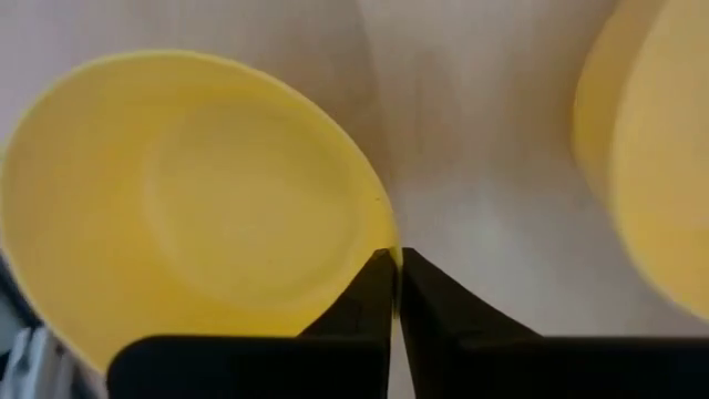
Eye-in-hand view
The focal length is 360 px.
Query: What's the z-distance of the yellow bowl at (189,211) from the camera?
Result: 145 mm
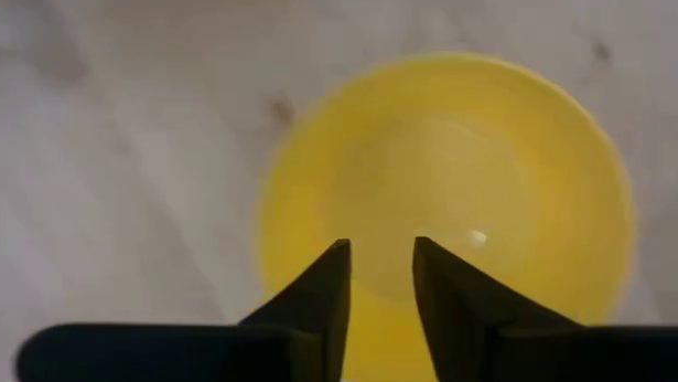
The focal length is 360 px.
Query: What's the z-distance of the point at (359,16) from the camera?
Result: 142 mm
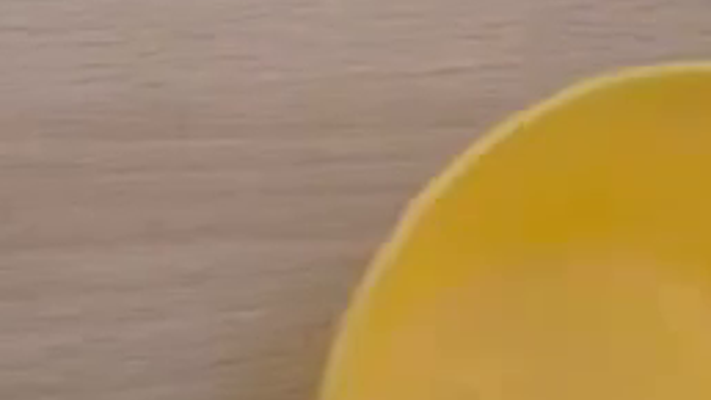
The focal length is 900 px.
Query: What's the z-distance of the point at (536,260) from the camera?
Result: 141 mm
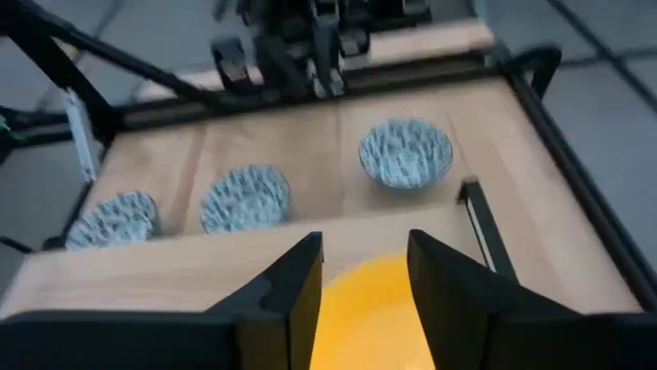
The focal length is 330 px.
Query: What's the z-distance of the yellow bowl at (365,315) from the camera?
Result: 186 mm
